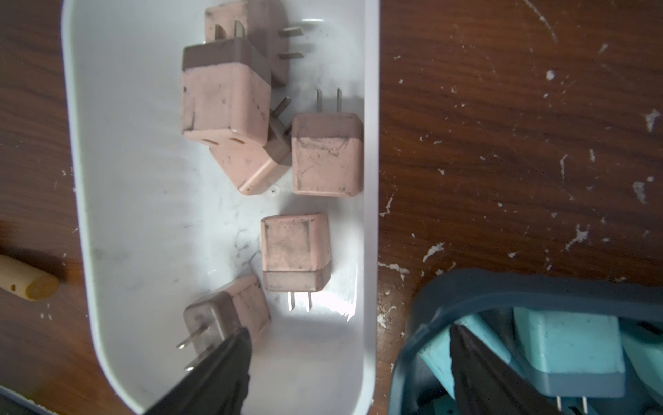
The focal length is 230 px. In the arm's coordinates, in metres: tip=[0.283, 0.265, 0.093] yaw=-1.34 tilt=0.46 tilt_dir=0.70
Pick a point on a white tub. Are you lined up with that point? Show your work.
White tub: at (169, 225)
Going straight down, the gripper lands at: (366, 279)
Offset right in the picture ≈ -0.138 m
Offset up in the picture ≈ 0.035 m
Picture right, in the arm's axes = (cos(yaw), sin(yaw)) = (cos(-1.34), sin(-1.34)) = (0.229, -0.973)
Picture up, in the arm's axes = (-sin(yaw), cos(yaw)) = (0.973, 0.229)
Move = offset right * picture right + offset up * picture up = -0.138 * (0.229, -0.973) + 0.035 * (0.973, 0.229) = (0.002, 0.142) m
Goal = tip + move = (0.283, 0.265) + (0.002, 0.142) = (0.285, 0.407) m
Length of the move = sqrt(0.002^2 + 0.142^2) = 0.142 m
Lined up (within 0.02 m)? 0.142 >= 0.02, so no
